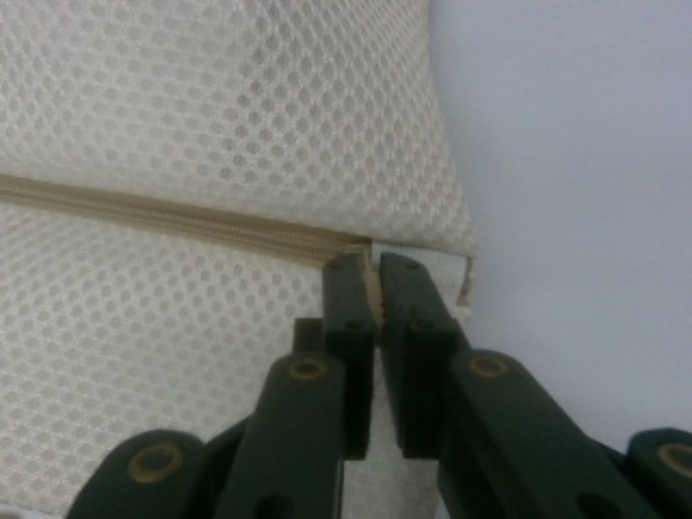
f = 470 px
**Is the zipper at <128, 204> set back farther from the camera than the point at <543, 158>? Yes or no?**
no

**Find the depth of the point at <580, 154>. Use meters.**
Maybe 0.14 m.

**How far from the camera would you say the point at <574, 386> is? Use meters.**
The camera is 0.14 m from the point at <574, 386>.

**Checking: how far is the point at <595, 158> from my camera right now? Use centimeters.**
About 14 cm from the camera.

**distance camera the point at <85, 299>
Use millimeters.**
Somewhere near 109 mm.

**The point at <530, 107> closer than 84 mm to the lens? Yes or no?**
no

